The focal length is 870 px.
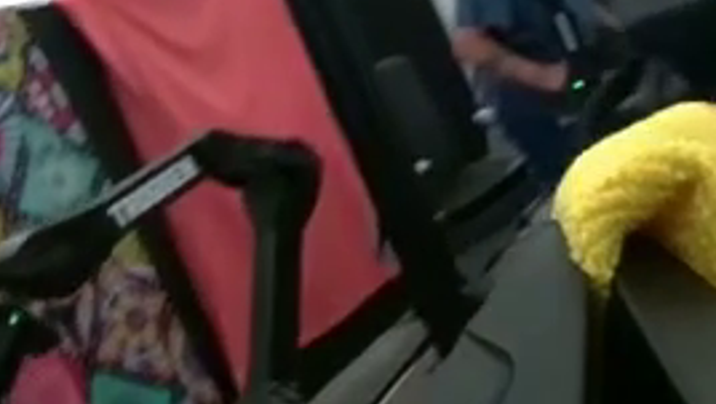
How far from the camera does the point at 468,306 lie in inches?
25.28

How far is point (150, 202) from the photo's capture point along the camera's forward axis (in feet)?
2.643

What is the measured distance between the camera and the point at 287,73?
11.307ft

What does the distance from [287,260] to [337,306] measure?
107.29 inches

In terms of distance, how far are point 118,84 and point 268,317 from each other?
234.5cm

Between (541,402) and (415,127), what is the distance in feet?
10.839

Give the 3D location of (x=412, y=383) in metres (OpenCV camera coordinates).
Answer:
(0.242, 0.741, 3.647)

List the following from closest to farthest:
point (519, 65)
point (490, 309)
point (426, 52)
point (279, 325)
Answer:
point (490, 309)
point (279, 325)
point (519, 65)
point (426, 52)

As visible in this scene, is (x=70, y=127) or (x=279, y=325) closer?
(x=279, y=325)

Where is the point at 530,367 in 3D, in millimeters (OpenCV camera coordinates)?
(14, 13, 68)

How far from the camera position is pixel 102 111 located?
2931 millimetres

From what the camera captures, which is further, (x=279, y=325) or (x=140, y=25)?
(x=140, y=25)

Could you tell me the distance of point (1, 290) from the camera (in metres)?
0.698

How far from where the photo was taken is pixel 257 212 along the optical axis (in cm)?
85.4

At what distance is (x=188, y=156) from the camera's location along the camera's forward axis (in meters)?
0.826

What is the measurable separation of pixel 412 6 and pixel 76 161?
1749 millimetres

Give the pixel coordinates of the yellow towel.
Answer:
[714, 244]

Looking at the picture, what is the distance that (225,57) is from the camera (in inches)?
129.72
